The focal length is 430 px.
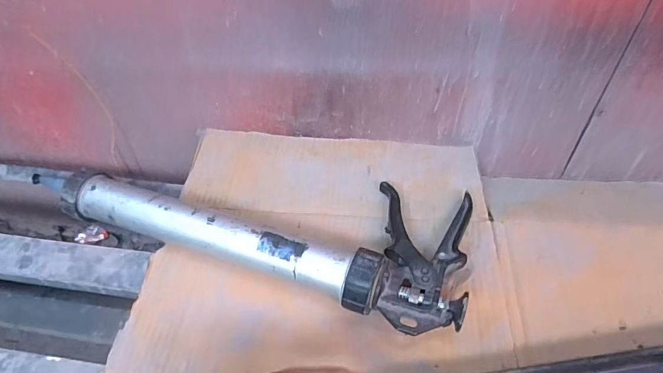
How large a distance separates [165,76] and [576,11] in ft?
1.717

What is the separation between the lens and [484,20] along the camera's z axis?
1.543ft

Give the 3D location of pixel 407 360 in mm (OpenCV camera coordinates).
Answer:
(75, 172, 421)

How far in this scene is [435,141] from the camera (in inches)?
24.47

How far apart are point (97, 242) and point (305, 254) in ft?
2.335

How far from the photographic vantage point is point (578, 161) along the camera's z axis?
630 millimetres

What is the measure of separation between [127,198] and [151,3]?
24.5cm

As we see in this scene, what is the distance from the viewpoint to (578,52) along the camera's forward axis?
496 mm

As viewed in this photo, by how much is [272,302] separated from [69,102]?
473mm

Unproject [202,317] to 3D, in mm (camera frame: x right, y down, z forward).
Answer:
(-138, 141, 458)

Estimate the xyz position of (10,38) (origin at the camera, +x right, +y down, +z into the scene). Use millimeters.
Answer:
(-436, -201, 580)

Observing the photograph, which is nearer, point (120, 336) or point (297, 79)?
point (120, 336)

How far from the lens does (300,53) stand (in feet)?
1.765

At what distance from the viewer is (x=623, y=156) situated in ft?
1.986

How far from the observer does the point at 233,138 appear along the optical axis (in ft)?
2.097

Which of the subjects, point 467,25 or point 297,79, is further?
point 297,79

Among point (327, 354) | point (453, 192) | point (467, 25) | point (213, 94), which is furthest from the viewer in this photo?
point (213, 94)

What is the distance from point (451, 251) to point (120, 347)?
1.187ft

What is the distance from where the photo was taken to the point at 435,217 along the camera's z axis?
0.531 m

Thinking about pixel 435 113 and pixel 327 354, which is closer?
pixel 327 354

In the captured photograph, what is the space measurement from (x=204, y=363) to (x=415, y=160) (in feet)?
1.207

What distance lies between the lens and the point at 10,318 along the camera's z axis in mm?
729

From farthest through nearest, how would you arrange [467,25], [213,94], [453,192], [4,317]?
[4,317] > [213,94] > [453,192] > [467,25]
